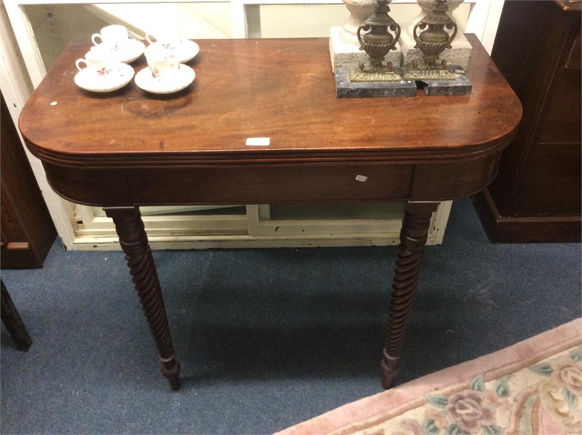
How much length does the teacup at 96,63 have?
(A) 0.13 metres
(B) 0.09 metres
(B) 0.09 metres

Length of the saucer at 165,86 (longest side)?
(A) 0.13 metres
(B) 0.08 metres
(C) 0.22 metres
(A) 0.13 metres

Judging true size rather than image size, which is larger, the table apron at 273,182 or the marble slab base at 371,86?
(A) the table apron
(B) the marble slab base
(A) the table apron

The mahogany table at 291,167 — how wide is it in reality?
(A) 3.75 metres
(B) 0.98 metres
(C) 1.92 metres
(B) 0.98 metres

